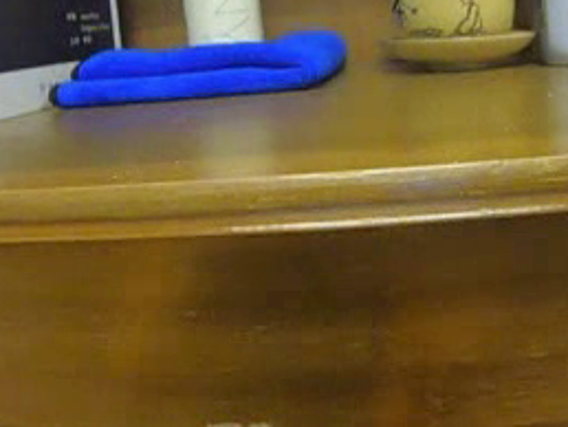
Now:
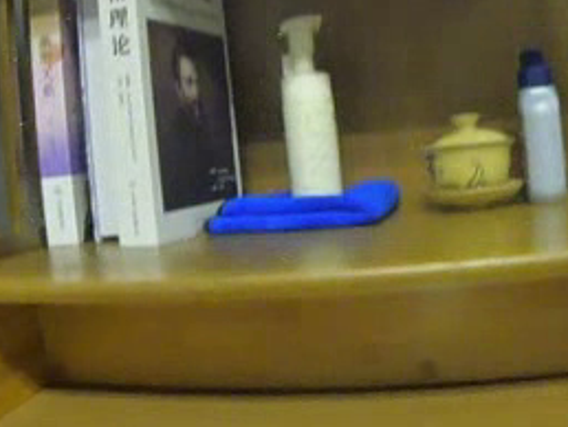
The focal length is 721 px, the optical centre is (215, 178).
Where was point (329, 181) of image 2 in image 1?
[242, 24]
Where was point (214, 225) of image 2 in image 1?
[65, 93]
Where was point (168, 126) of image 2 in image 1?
out of view
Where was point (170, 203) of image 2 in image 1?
out of view
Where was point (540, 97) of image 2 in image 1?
out of view
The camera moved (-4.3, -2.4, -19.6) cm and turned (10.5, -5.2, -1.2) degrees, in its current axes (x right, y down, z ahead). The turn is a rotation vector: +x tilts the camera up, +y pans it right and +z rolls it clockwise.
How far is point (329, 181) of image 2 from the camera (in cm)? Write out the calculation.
Match in image 1: (242, 24)
Lens distortion: too large to triangulate
Estimated depth ≈ 59.9 cm
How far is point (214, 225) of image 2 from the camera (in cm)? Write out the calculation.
Match in image 1: (65, 93)
Lens distortion: too large to triangulate
Estimated depth ≈ 57.0 cm
